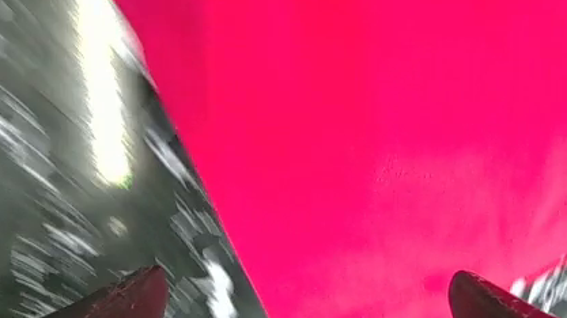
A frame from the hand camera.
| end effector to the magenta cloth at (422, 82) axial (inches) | 3 |
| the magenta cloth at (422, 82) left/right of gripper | right |
